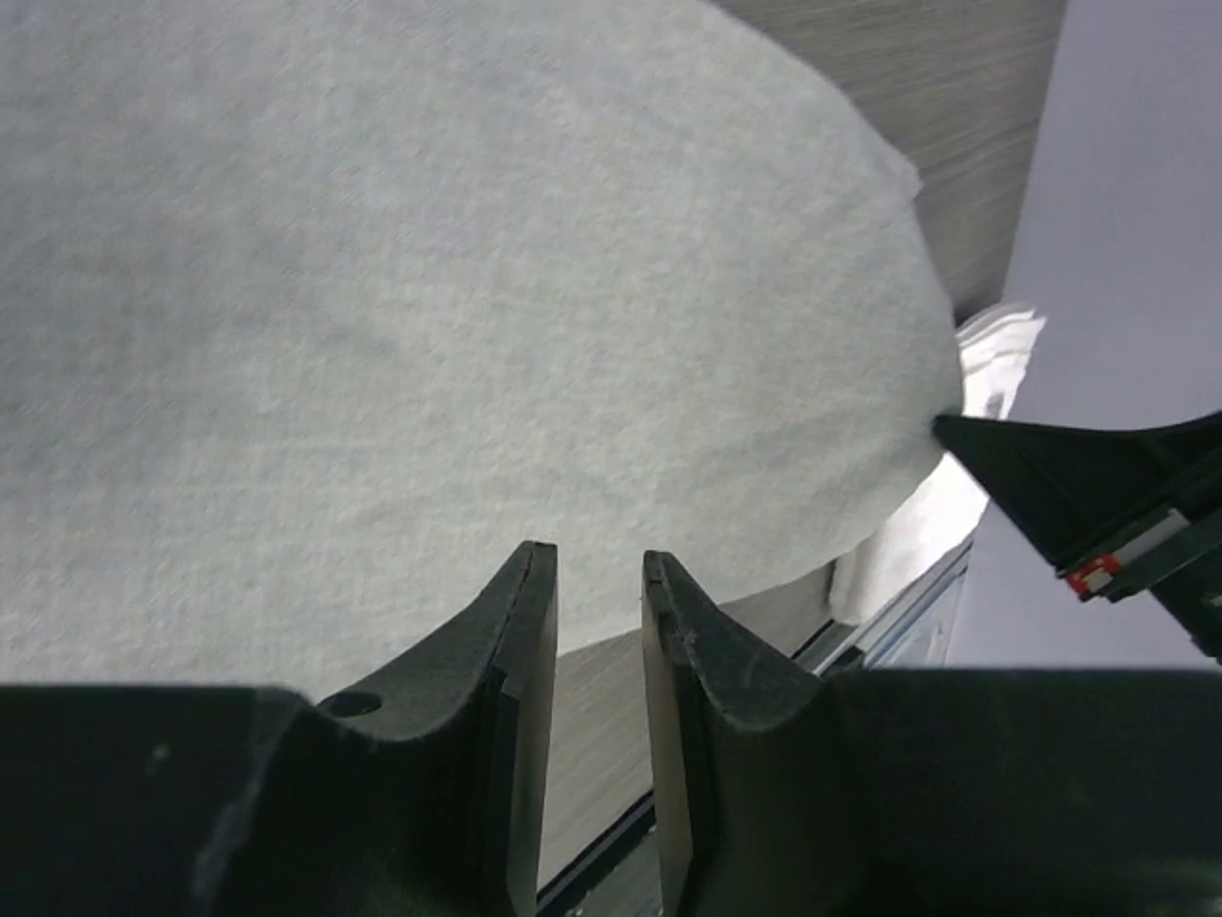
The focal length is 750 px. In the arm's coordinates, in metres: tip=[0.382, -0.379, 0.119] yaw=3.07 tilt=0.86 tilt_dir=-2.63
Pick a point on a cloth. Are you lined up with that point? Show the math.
Cloth: at (392, 291)
Where the gripper would land if lowered vertically: (355, 418)
Error right in the image ≈ 0.017 m
Error up in the image ≈ 0.033 m
Image right, in the arm's axes = (cos(yaw), sin(yaw)) = (cos(3.07), sin(3.07)) = (-0.997, 0.072)
Image up, in the arm's axes = (-sin(yaw), cos(yaw)) = (-0.072, -0.997)
Move = error right × image right + error up × image up = 0.017 × (-0.997, 0.072) + 0.033 × (-0.072, -0.997) = (-0.019, -0.032) m
New position = tip + move = (0.382, -0.379) + (-0.019, -0.032) = (0.363, -0.411) m
Length of the move = √((-0.019)² + (-0.032)²) = 0.037 m
Lined up (within 0.02 m)? 0.037 ≥ 0.02, so no
